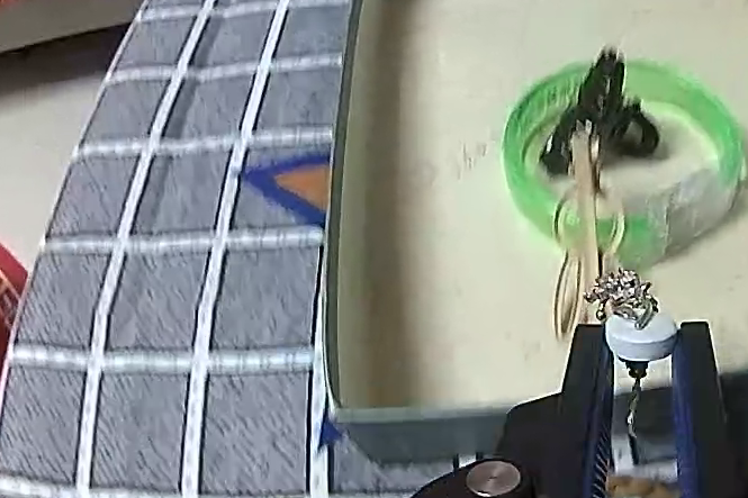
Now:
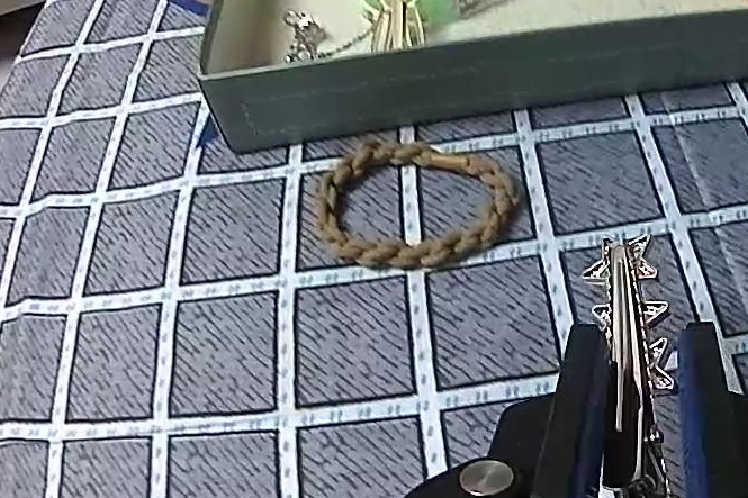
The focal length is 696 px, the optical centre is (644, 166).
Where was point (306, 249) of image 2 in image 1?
out of view
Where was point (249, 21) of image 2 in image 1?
[369, 254]
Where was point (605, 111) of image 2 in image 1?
out of view
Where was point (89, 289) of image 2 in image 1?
out of view
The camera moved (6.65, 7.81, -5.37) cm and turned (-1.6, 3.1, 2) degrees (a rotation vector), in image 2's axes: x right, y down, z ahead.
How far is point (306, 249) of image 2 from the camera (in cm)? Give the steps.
Match in image 1: out of view, so can't triangulate
Estimated depth ≈ 18.8 cm
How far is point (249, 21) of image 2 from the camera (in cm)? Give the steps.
Match in image 1: (369, 254)
Lens distortion: too large to triangulate
Estimated depth ≈ 23.2 cm
